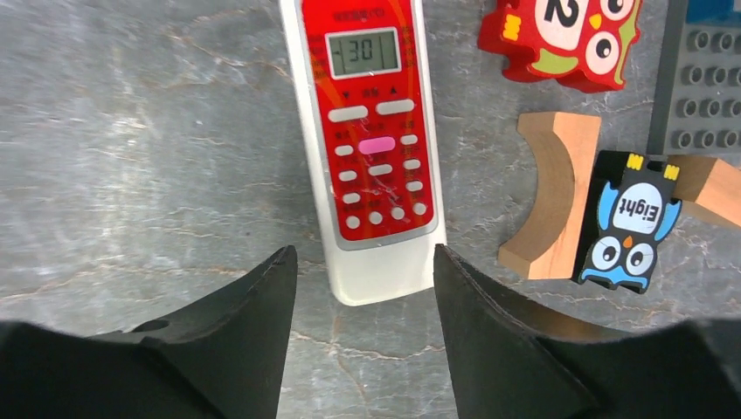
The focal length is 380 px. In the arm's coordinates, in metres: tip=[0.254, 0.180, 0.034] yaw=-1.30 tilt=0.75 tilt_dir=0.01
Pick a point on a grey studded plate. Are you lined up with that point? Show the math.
Grey studded plate: pixel (700, 88)
Spot straight below the gripper: (362, 250)
Error right in the image ≈ 0.182 m
Error up in the image ≈ 0.072 m
Image right, in the arm's axes = (cos(yaw), sin(yaw)) = (cos(-1.30), sin(-1.30)) = (0.267, -0.964)
Image up, in the arm's axes = (-sin(yaw), cos(yaw)) = (0.964, 0.267)
Move = error right * image right + error up * image up = 0.182 * (0.267, -0.964) + 0.072 * (0.964, 0.267) = (0.118, -0.156) m
New position = tip + move = (0.254, 0.180) + (0.118, -0.156) = (0.372, 0.024) m
Distance to move = sqrt(0.118^2 + (-0.156)^2) = 0.196 m
Lined up (within 0.02 m)? 0.196 >= 0.02, so no
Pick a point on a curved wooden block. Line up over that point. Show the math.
Curved wooden block: pixel (556, 192)
Spot straight below the gripper: (362, 250)
Error right in the image ≈ 0.097 m
Error up in the image ≈ 0.021 m
Image right, in the arm's axes = (cos(yaw), sin(yaw)) = (cos(-1.30), sin(-1.30)) = (0.267, -0.964)
Image up, in the arm's axes = (-sin(yaw), cos(yaw)) = (0.964, 0.267)
Move = error right * image right + error up * image up = 0.097 * (0.267, -0.964) + 0.021 * (0.964, 0.267) = (0.046, -0.088) m
New position = tip + move = (0.254, 0.180) + (0.046, -0.088) = (0.300, 0.092) m
Distance to move = sqrt(0.046^2 + (-0.088)^2) = 0.099 m
Lined up already (within 0.02 m)? 0.099 >= 0.02, so no
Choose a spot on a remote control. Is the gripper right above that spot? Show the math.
Remote control: pixel (370, 131)
Spot straight below the gripper: (362, 250)
Error right in the image ≈ 0.003 m
Error up in the image ≈ 0.048 m
Image right, in the arm's axes = (cos(yaw), sin(yaw)) = (cos(-1.30), sin(-1.30)) = (0.267, -0.964)
Image up, in the arm's axes = (-sin(yaw), cos(yaw)) = (0.964, 0.267)
Move = error right * image right + error up * image up = 0.003 * (0.267, -0.964) + 0.048 * (0.964, 0.267) = (0.047, 0.010) m
New position = tip + move = (0.254, 0.180) + (0.047, 0.010) = (0.301, 0.190) m
Distance to move = sqrt(0.047^2 + 0.010^2) = 0.048 m
Lined up (within 0.02 m)? 0.048 >= 0.02, so no
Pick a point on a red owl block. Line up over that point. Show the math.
Red owl block: pixel (560, 36)
Spot straight below the gripper: (362, 250)
Error right in the image ≈ 0.087 m
Error up in the image ≈ 0.088 m
Image right, in the arm's axes = (cos(yaw), sin(yaw)) = (cos(-1.30), sin(-1.30)) = (0.267, -0.964)
Image up, in the arm's axes = (-sin(yaw), cos(yaw)) = (0.964, 0.267)
Move = error right * image right + error up * image up = 0.087 * (0.267, -0.964) + 0.088 * (0.964, 0.267) = (0.108, -0.060) m
New position = tip + move = (0.254, 0.180) + (0.108, -0.060) = (0.362, 0.120) m
Distance to move = sqrt(0.108^2 + (-0.060)^2) = 0.124 m
Lined up already (within 0.02 m)? 0.124 >= 0.02, so no
